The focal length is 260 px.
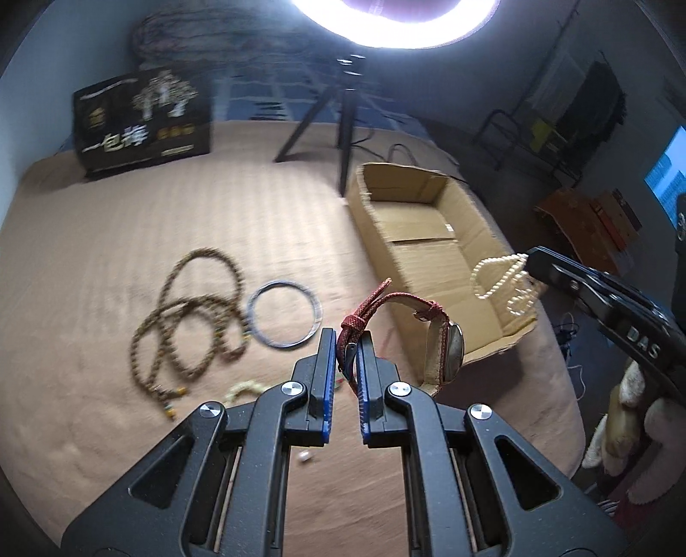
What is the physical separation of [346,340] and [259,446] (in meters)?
0.061

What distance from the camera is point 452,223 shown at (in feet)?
1.229

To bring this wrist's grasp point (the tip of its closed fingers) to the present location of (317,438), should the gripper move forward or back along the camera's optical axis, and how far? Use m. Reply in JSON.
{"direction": "back", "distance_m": 0.065}

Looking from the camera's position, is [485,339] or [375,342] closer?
[375,342]

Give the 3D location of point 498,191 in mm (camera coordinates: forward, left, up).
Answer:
(1296, -903, 457)

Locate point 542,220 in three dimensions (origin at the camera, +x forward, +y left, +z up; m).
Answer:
(1.297, -1.257, 0.311)

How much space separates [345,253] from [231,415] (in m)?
0.251

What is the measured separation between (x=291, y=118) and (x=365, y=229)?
1.201 ft

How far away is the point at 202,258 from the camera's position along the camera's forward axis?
252 millimetres

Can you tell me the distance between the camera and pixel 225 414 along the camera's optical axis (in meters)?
0.066

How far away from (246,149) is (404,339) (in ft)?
1.194

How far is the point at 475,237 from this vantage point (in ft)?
1.118

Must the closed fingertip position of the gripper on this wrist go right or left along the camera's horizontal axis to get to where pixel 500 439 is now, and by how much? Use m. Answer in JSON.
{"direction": "right", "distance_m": 0.043}

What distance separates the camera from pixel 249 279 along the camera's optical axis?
255mm

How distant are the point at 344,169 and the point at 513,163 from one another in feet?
6.940

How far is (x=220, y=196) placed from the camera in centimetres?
30.6

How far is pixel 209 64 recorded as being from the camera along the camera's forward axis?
24.5cm

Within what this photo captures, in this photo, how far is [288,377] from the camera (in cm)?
21.3

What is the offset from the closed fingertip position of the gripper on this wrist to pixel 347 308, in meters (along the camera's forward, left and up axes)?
(0.137, -0.004, -0.005)

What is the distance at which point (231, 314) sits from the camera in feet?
0.754

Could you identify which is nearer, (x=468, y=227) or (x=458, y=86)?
(x=468, y=227)

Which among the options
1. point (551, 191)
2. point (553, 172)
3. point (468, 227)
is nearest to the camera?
point (468, 227)

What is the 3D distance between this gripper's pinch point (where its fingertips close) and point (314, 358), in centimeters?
3.4

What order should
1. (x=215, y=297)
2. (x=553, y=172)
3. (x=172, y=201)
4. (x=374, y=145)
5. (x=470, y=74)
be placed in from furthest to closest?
(x=553, y=172) → (x=470, y=74) → (x=374, y=145) → (x=172, y=201) → (x=215, y=297)

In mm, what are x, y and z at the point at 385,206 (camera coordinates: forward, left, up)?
(365, -60, 91)

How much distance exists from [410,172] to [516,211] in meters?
1.261
